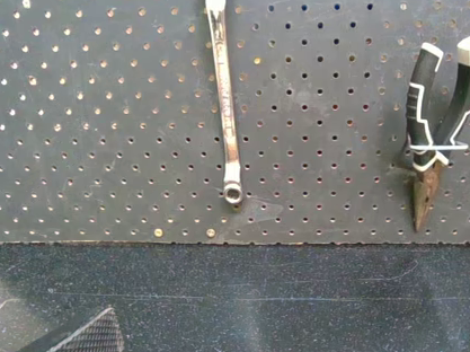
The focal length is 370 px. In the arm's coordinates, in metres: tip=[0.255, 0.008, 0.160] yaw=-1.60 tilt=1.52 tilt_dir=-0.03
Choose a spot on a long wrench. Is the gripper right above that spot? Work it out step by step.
Long wrench: at (219, 50)
Going straight down, the gripper lands: below the image
Gap right in the image: about -0.070 m
Gap up in the image: about 0.238 m
Image right, in the arm's axes = (cos(yaw), sin(yaw)) = (cos(-1.60), sin(-1.60)) = (-0.029, -1.000)
Image up, in the arm's axes = (-sin(yaw), cos(yaw)) = (1.000, -0.029)
Move = gap right * image right + gap up * image up = -0.070 * (-0.029, -1.000) + 0.238 * (1.000, -0.029) = (0.240, 0.063) m
New position = tip + move = (0.255, 0.008) + (0.240, 0.063) = (0.495, 0.071) m
Distance to move = sqrt(0.240^2 + 0.063^2) = 0.248 m
Lined up (within 0.02 m)? 0.248 >= 0.02, so no
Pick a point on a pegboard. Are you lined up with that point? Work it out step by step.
Pegboard: at (78, 146)
Going straight down, the gripper lands: below the image
Gap right in the image: about -0.208 m
Gap up in the image: about 0.233 m
Image right, in the arm's axes = (cos(yaw), sin(yaw)) = (cos(-1.60), sin(-1.60)) = (-0.029, -1.000)
Image up, in the arm's axes = (-sin(yaw), cos(yaw)) = (1.000, -0.029)
Move = gap right * image right + gap up * image up = -0.208 * (-0.029, -1.000) + 0.233 * (1.000, -0.029) = (0.239, 0.201) m
New position = tip + move = (0.255, 0.008) + (0.239, 0.201) = (0.494, 0.209) m
Distance to move = sqrt(0.239^2 + 0.201^2) = 0.312 m
Lined up (within 0.02 m)? 0.312 >= 0.02, so no
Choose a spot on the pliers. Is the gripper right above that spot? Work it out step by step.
Pliers: at (426, 151)
Going straight down, the gripper lands: below the image
Gap right in the image: about 0.098 m
Gap up in the image: about 0.209 m
Image right, in the arm's axes = (cos(yaw), sin(yaw)) = (cos(-1.60), sin(-1.60)) = (-0.029, -1.000)
Image up, in the arm's axes = (-sin(yaw), cos(yaw)) = (1.000, -0.029)
Move = gap right * image right + gap up * image up = 0.098 * (-0.029, -1.000) + 0.209 * (1.000, -0.029) = (0.206, -0.104) m
New position = tip + move = (0.255, 0.008) + (0.206, -0.104) = (0.461, -0.096) m
Distance to move = sqrt(0.206^2 + (-0.104)^2) = 0.231 m
Lined up (within 0.02 m)? 0.231 >= 0.02, so no
